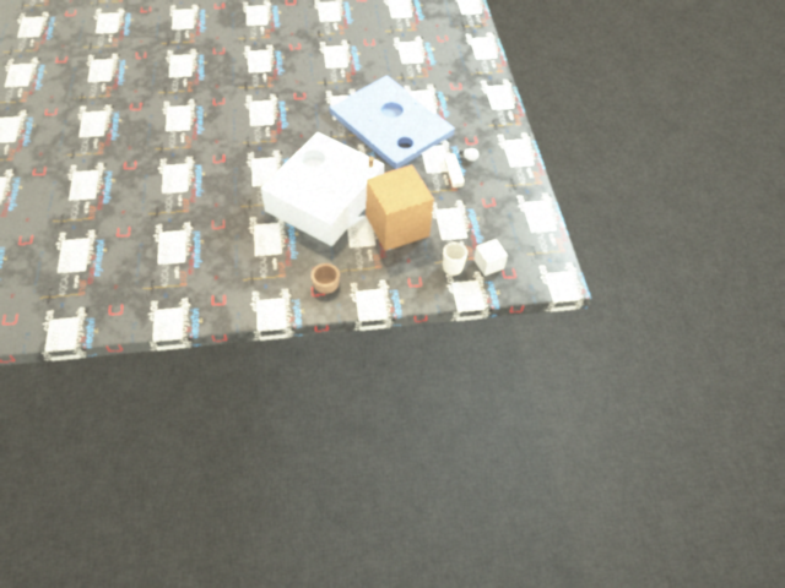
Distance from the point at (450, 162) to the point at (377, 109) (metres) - 0.18 m
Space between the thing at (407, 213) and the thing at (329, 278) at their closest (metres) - 0.09 m
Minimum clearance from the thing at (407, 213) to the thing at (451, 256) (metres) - 0.05 m
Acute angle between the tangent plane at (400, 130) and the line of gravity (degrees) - 89°
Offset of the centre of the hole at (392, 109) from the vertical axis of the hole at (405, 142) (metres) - 0.09 m
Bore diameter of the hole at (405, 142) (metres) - 0.03 m
